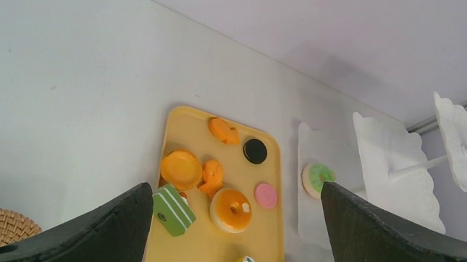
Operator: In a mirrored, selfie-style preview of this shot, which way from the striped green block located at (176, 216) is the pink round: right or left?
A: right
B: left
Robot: B
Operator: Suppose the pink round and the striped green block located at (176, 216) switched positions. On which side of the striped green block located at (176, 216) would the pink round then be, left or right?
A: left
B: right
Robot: A
